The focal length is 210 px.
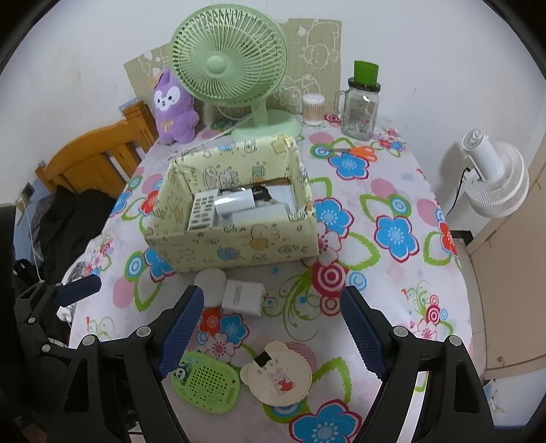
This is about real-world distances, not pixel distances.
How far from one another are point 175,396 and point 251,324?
0.507 ft

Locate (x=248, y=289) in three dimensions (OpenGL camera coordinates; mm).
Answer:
(-28, -68, -248)

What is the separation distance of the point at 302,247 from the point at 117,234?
0.378 m

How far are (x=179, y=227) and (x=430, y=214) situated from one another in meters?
0.425

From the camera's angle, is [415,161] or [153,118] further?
[153,118]

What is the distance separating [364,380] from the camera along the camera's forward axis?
0.189m

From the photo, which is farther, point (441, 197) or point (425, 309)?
point (441, 197)

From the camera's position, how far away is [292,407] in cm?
18.3

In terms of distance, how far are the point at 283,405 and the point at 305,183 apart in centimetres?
25.7

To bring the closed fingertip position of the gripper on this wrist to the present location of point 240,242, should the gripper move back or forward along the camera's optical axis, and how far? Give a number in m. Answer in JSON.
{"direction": "forward", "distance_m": 0.095}

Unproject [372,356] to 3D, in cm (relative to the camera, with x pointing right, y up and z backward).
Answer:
(4.1, -5.1, -6.8)

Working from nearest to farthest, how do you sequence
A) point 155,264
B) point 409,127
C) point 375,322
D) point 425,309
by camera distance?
point 375,322
point 425,309
point 155,264
point 409,127

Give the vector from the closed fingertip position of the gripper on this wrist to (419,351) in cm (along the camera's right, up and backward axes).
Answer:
(5.4, -0.8, 7.4)

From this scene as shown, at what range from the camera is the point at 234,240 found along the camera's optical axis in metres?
0.222

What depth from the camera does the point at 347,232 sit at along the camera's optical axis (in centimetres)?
30.2

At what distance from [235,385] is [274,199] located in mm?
277

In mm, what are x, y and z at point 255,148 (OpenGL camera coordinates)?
(-24, 126, -295)

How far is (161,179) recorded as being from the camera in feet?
1.412

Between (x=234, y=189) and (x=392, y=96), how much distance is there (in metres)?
0.518

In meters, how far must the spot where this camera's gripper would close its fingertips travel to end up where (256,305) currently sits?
0.119

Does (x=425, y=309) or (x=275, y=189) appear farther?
(x=275, y=189)

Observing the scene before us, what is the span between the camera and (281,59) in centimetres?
25.0

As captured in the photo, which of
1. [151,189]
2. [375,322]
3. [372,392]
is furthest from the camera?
[151,189]

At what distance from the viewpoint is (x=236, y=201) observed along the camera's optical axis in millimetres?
292

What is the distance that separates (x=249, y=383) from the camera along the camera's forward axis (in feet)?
0.652

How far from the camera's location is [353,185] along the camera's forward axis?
1.156ft

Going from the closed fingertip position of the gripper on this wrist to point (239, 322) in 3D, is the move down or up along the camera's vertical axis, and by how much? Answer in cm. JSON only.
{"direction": "down", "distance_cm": 7.8}
